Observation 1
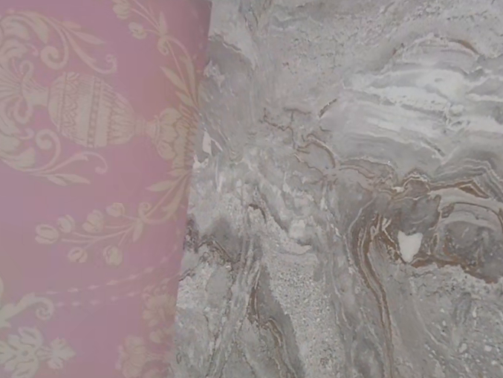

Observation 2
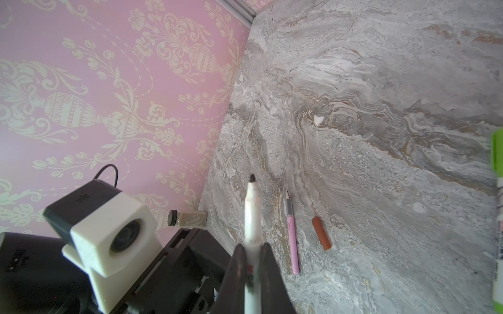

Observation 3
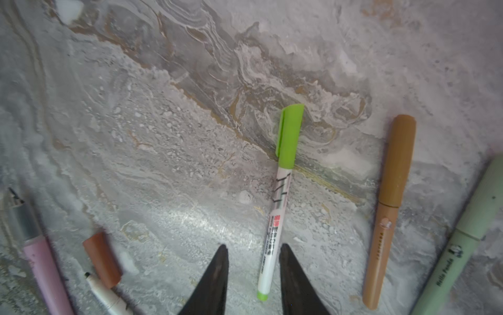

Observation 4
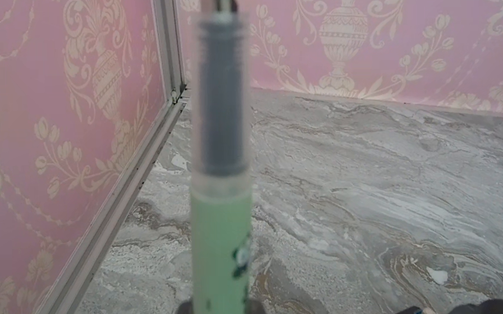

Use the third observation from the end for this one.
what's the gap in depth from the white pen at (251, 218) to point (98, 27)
Close to 36.4 cm.
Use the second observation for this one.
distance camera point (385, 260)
Approximately 20.3 cm.
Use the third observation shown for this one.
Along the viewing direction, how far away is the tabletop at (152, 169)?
Roughly 13.6 cm.
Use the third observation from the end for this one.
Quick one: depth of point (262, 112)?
Somewhere near 45.3 cm.
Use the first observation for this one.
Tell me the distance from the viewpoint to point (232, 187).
The depth is 53.6 cm.
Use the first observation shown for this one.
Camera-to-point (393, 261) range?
That's 30.7 cm.
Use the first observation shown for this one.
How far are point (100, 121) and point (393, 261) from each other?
approx 46.8 cm
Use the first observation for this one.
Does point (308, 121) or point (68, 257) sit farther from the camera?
I'd go with point (68, 257).
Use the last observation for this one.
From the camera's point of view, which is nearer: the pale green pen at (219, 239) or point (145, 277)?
The pale green pen at (219, 239) is the nearer one.
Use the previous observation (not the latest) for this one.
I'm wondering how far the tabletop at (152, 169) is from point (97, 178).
I'd say 4.6 cm.
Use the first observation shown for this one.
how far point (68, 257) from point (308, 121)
Just about 36.3 cm.
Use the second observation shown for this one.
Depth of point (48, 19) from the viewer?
I'd estimate 40.6 cm.
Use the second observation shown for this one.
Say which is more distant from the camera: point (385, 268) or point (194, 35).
Point (194, 35) sits farther back.
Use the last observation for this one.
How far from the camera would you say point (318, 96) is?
Depth: 70.9 cm.
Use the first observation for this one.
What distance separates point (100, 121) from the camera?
I'd estimate 67.3 cm.
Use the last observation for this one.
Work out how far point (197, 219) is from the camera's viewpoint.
Somewhere near 7.0 cm.
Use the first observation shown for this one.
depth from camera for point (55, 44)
Somewhere near 65.7 cm.
